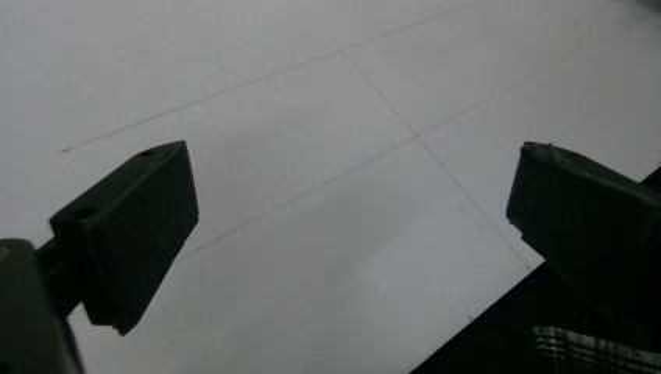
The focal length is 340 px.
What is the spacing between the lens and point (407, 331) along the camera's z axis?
17.3cm

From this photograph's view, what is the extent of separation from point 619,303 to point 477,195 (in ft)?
0.511

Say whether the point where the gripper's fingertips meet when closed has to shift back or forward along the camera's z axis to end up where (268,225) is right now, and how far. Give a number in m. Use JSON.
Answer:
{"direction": "forward", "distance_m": 0.082}

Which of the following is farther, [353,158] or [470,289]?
[353,158]

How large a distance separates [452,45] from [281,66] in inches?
5.70

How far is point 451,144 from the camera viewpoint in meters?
0.233

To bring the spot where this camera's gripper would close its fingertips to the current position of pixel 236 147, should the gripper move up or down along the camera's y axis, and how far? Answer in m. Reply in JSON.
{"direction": "up", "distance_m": 0.020}

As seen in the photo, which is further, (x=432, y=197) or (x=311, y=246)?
(x=432, y=197)

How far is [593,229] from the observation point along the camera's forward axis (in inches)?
2.76

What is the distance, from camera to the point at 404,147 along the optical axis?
0.227 meters

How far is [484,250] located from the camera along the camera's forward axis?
199mm

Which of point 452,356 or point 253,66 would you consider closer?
point 452,356

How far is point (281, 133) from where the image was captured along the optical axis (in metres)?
0.219

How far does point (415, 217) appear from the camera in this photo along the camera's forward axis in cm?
20.4

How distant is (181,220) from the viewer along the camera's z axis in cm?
8.3

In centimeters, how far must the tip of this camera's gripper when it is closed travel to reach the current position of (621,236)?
6.8

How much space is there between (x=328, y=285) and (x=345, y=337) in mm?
26

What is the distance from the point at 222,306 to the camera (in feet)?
0.547

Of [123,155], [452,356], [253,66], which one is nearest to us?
[452,356]

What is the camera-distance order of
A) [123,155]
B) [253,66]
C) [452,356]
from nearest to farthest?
1. [452,356]
2. [123,155]
3. [253,66]

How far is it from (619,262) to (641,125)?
11.08 inches

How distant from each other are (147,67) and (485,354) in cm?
27.1

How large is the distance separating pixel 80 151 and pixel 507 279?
0.845 ft

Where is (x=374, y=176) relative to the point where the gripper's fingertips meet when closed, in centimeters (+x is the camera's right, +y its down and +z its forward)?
(2.3, -0.2, 10.5)

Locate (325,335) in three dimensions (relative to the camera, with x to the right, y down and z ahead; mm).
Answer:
(-3, 73, 167)

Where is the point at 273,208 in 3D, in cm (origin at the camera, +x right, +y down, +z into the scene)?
(-3.3, 1.2, 19.5)

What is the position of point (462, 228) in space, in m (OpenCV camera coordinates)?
(0.079, 0.025, 0.204)
